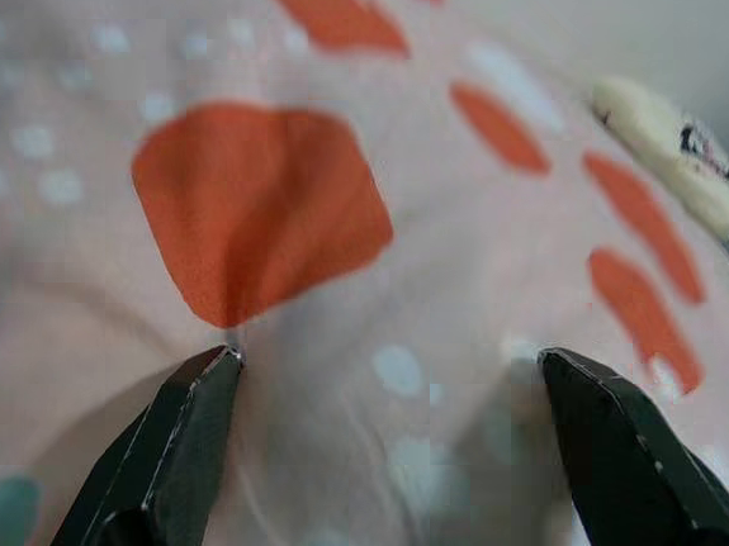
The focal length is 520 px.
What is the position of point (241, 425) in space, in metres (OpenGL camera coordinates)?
(-0.024, -0.030, -0.100)

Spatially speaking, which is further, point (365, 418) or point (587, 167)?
point (587, 167)

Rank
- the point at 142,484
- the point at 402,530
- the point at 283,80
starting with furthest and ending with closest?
the point at 283,80 → the point at 402,530 → the point at 142,484

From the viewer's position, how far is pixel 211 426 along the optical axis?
0.289 ft

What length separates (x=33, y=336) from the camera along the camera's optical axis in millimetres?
94

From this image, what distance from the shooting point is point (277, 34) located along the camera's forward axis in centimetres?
14.9

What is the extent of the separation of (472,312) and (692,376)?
0.069 meters

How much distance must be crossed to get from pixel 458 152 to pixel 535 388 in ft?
0.229

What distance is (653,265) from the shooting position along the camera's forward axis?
0.166 metres

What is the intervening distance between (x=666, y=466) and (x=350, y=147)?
96 mm

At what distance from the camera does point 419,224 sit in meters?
0.126

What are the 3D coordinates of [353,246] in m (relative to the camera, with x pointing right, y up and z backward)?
(-0.003, 0.006, -0.117)

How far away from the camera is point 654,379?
127 mm

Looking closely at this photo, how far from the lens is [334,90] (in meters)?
0.143

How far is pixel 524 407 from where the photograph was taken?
0.348 feet

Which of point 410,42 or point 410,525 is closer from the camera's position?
point 410,525

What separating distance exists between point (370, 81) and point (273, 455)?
0.351ft

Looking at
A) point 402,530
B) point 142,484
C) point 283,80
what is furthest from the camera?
point 283,80

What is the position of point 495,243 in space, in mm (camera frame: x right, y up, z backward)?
(33, 7, -130)

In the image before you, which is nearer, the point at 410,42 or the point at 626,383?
the point at 626,383

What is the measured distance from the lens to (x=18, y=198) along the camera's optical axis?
10.7cm

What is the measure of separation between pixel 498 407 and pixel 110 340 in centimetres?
7.9
